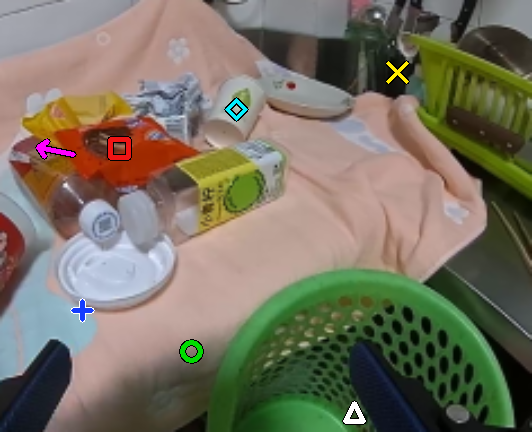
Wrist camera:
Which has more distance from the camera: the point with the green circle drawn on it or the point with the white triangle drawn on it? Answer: The point with the white triangle drawn on it
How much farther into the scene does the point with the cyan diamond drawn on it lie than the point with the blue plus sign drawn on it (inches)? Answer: Roughly 7.2 inches
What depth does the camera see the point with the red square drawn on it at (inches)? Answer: Roughly 11.0 inches
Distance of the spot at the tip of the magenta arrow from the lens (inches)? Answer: Roughly 11.4 inches
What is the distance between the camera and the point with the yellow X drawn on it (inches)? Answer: Roughly 24.8 inches
